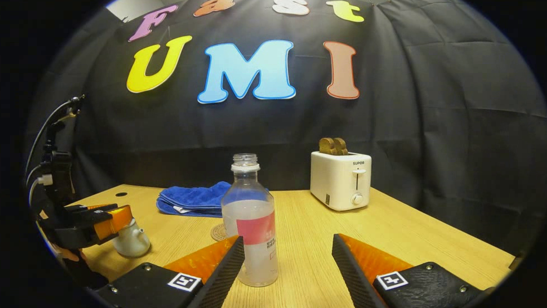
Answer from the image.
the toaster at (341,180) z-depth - 0.34 m.
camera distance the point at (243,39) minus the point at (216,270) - 0.42 m.
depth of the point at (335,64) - 0.51 m.
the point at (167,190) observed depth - 0.40 m.
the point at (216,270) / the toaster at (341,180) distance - 0.32 m.
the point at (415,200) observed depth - 0.44 m.
